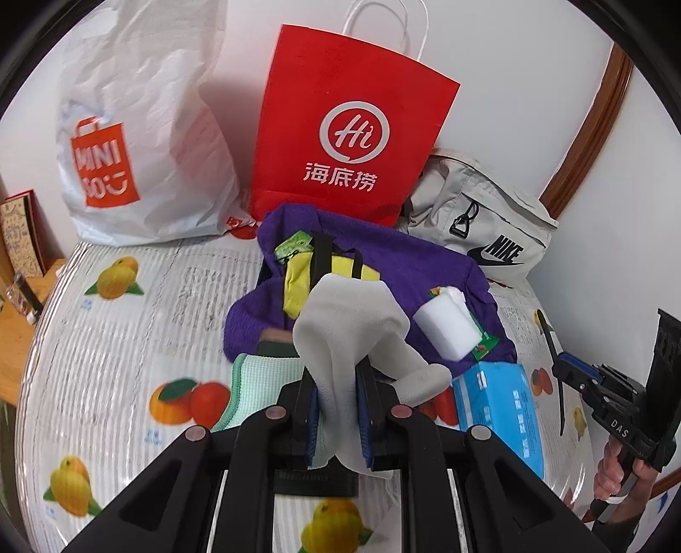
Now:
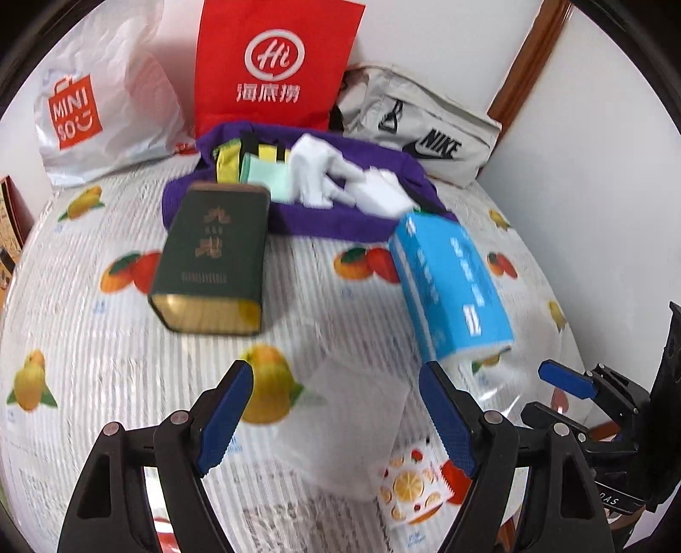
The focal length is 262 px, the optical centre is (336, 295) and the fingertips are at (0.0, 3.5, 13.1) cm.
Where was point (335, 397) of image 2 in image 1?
[396, 535]
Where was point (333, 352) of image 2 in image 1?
[400, 501]
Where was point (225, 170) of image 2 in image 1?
[294, 290]
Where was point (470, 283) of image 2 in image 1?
[522, 436]
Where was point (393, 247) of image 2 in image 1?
[457, 387]
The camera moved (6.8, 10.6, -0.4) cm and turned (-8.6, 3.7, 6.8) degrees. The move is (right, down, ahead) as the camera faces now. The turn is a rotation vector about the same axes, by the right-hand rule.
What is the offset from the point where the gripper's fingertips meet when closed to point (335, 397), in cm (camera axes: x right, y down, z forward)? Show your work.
Match in image 1: (396, 535)
Lens distortion: too large to triangulate
Depth ≈ 19.8 cm
Right of the camera ≈ -0.1 cm
Down from the camera ≈ 8.1 cm
From the fingertips = (right, down, depth) − fingertips = (-0.1, 8.1, 19.8) − (0.0, 3.5, 13.1) = (-0.1, 4.6, 6.7) cm
Is that point where the fingertips would close? no
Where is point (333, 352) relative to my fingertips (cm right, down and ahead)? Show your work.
Match in image 1: (400, 501)
Lens distortion: too large to triangulate
Depth ≈ 22.0 cm
Right of the camera = (x − centre x) × depth / focal length = (333 − 336) × 22.0 / 262 = -0.3 cm
Down from the camera = (y − centre y) × depth / focal length = (352 − 295) × 22.0 / 262 = 4.8 cm
From the fingertips = (right, down, depth) − fingertips = (-0.3, 4.8, 22.0) − (0.0, 3.5, 13.1) = (-0.3, 1.3, 8.9) cm
Is that point where the fingertips would close? no
